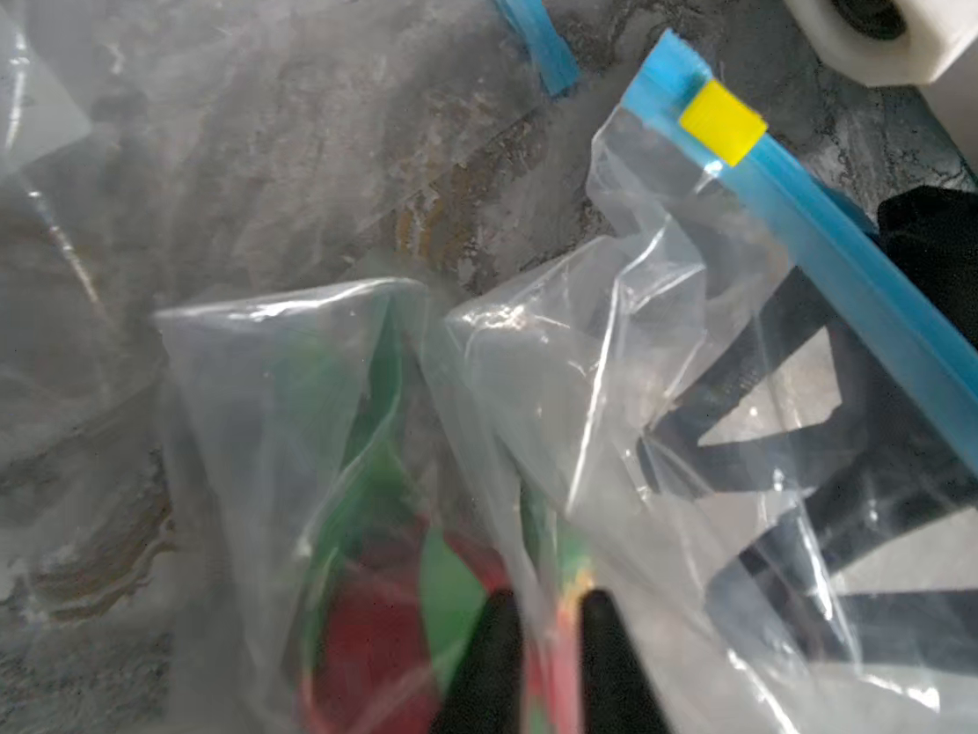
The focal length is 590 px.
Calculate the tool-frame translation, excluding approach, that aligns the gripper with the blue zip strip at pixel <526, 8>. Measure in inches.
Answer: Left: 0.4 in / up: 3.1 in
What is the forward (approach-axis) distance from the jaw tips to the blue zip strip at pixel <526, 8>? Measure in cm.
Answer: About 16.4 cm
